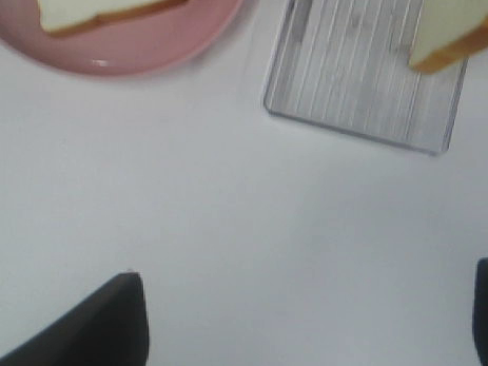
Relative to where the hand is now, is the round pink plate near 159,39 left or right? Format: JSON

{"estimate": "left"}

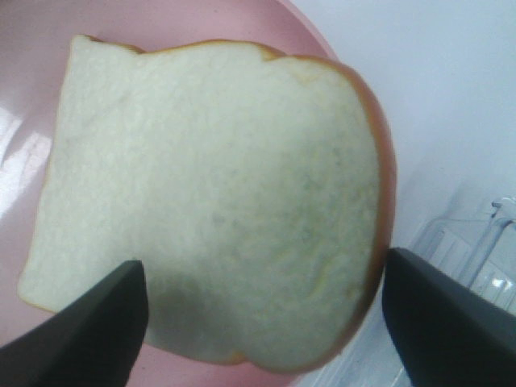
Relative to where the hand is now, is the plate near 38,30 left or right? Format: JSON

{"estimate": "left"}

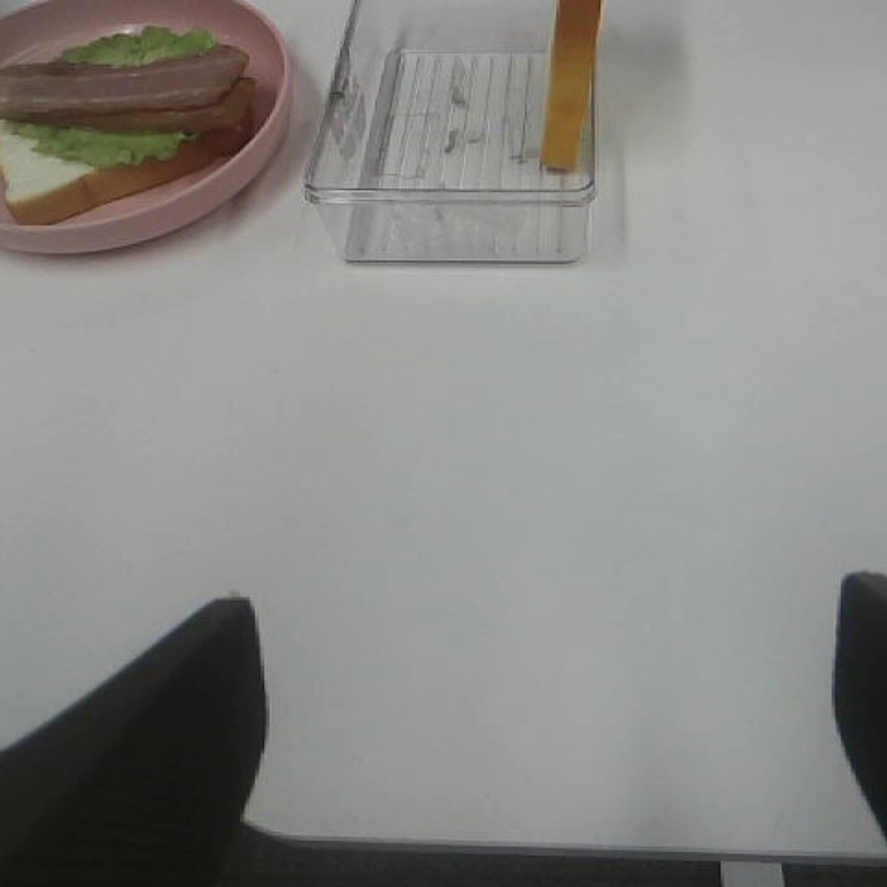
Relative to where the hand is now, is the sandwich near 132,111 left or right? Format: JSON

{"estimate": "left"}

